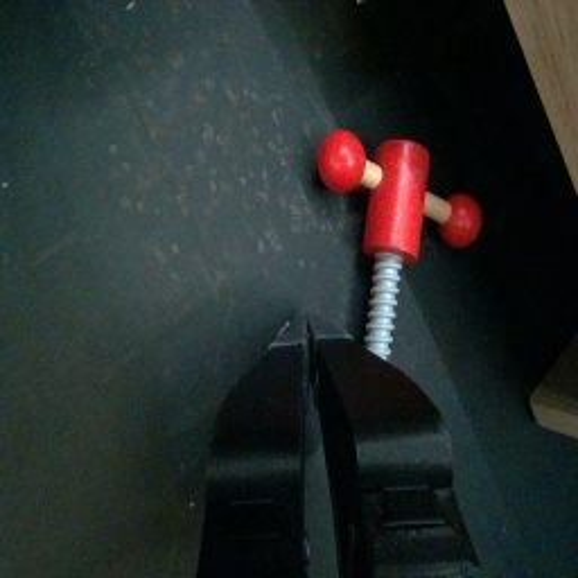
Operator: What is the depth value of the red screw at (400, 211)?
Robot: 0.124 metres.
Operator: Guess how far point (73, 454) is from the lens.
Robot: 0.110 metres.
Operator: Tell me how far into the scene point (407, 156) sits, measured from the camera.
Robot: 0.125 metres.
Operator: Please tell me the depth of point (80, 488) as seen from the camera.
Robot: 0.110 metres.
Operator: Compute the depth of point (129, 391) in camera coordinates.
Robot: 0.115 metres.
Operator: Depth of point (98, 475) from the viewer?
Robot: 0.112 metres.
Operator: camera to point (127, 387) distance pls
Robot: 0.115 metres.
